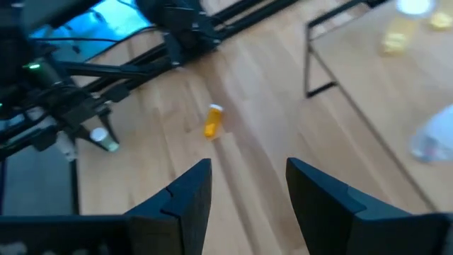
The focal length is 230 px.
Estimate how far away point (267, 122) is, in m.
0.435
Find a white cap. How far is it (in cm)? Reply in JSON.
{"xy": [98, 134], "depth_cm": 45.8}
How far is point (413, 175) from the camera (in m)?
0.216
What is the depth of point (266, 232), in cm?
36.7
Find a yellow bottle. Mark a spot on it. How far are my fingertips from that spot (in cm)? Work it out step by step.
Where the fingertips would meet: at (253, 167), depth ≈ 10.9 cm
Yellow bottle: at (216, 109), depth ≈ 45.2 cm
Ahead = object depth - fingertip depth = 45.2 - 10.9 = 34.3 cm
Right of the fingertips ≈ -3.9 cm
Down from the fingertips ≈ -5.5 cm
Distance = √(ahead² + right² + down²) = √(34.3² + (-3.9)² + (-5.5)²) = 35.0 cm
